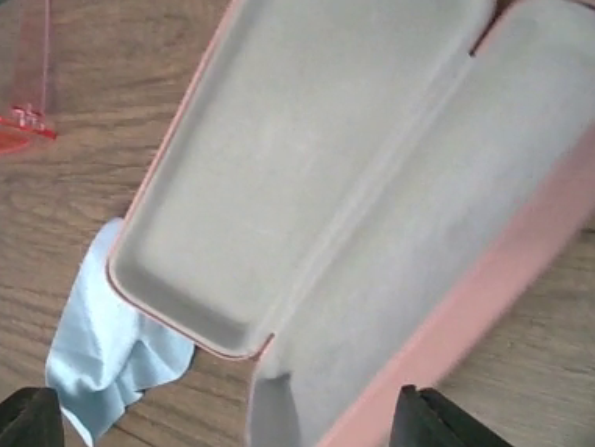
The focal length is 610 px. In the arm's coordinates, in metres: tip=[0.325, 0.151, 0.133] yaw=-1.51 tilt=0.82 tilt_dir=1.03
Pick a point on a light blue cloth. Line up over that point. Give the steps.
Light blue cloth: at (111, 352)
Going straight down, the gripper lands at: (407, 348)
Offset right in the image ~ -0.171 m
Offset up in the image ~ -0.040 m
Image right, in the arm's axes = (cos(yaw), sin(yaw)) = (cos(-1.51), sin(-1.51)) = (0.061, -0.998)
Image up, in the arm's axes = (-sin(yaw), cos(yaw)) = (0.998, 0.061)
Move = offset right * image right + offset up * image up = -0.171 * (0.061, -0.998) + (-0.040) * (0.998, 0.061) = (-0.050, 0.168) m
Goal = tip + move = (0.325, 0.151) + (-0.050, 0.168) = (0.275, 0.319) m
Distance to move = sqrt((-0.050)**2 + 0.168**2) = 0.175 m
Lined up before moving (within 0.02 m)? 0.175 >= 0.02, so no
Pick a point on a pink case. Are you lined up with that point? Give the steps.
Pink case: at (347, 253)
Going straight down, the gripper lands at: (407, 348)
Offset right in the image ~ -0.044 m
Offset up in the image ~ 0.016 m
Image right, in the arm's axes = (cos(yaw), sin(yaw)) = (cos(-1.51), sin(-1.51)) = (0.061, -0.998)
Image up, in the arm's axes = (-sin(yaw), cos(yaw)) = (0.998, 0.061)
Move = offset right * image right + offset up * image up = -0.044 * (0.061, -0.998) + 0.016 * (0.998, 0.061) = (0.013, 0.045) m
Goal = tip + move = (0.325, 0.151) + (0.013, 0.045) = (0.338, 0.196) m
Distance to move = sqrt(0.013**2 + 0.045**2) = 0.047 m
Lined up (within 0.02 m)? 0.047 >= 0.02, so no
